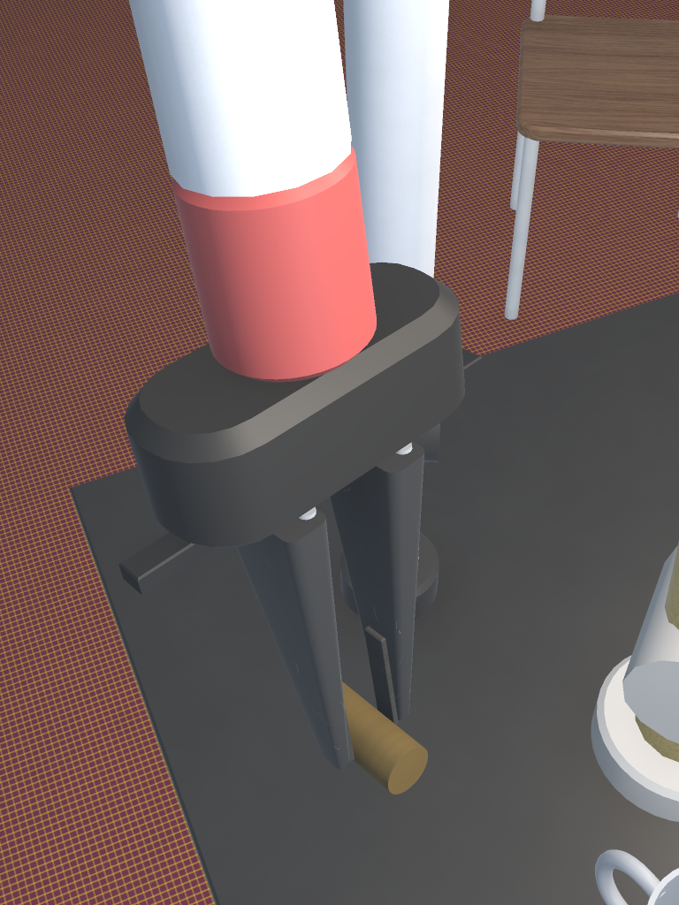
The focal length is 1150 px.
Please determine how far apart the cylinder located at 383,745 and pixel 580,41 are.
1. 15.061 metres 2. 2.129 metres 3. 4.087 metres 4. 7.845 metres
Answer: 2
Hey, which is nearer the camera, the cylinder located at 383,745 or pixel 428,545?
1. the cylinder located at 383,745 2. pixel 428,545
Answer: 1
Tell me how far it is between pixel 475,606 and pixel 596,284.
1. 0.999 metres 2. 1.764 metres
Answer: 2
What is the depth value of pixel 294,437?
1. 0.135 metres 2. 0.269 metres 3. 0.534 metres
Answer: 2
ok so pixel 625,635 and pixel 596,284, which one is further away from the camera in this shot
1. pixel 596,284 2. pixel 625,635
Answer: 1
